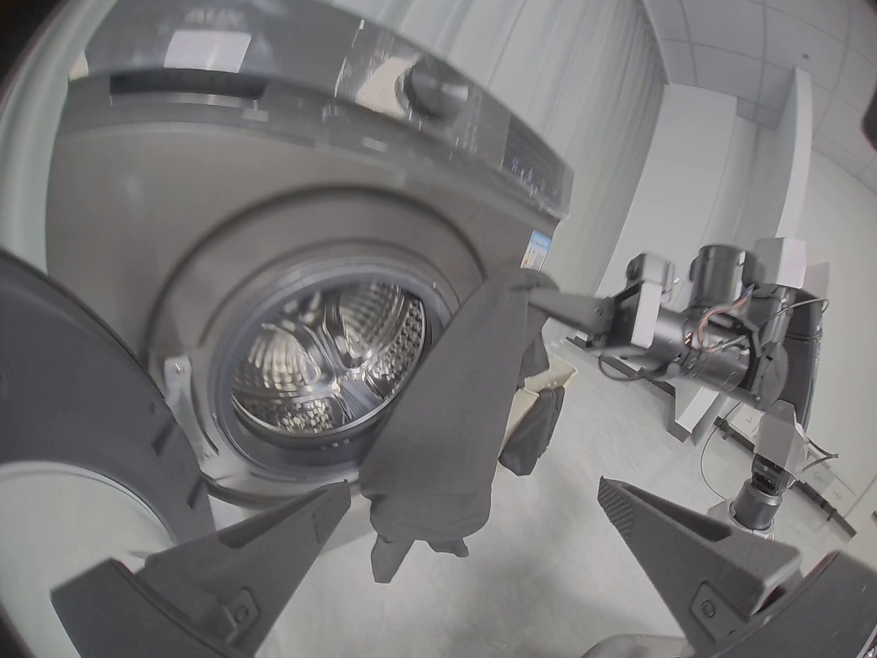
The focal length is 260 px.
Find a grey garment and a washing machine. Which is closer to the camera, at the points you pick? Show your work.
Grey garment: pixel (429, 466), depth: about 23.0 cm
Washing machine: pixel (280, 192), depth: about 15.5 cm
Compare the depths: 15.5 < 23.0
Answer: washing machine
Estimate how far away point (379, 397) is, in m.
0.554
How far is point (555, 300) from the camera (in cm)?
20.9
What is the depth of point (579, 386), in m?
1.743
